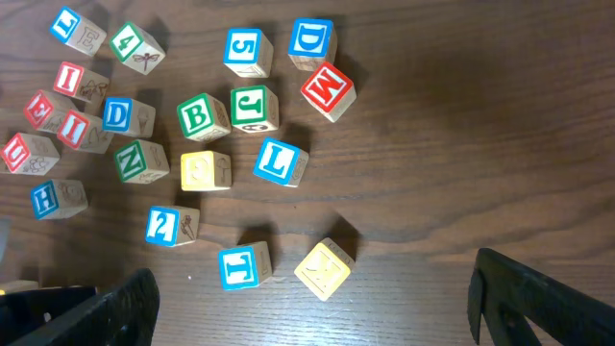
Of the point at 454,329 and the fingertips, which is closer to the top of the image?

the fingertips

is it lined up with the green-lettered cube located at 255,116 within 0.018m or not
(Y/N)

N

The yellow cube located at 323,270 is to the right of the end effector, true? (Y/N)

Y

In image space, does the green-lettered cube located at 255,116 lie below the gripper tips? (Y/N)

N

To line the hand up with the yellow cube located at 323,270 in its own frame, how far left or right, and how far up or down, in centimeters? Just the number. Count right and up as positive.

[1.3, -8.3]

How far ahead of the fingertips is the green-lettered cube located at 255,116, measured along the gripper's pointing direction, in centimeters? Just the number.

16.7

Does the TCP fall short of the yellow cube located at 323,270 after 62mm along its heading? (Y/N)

Y

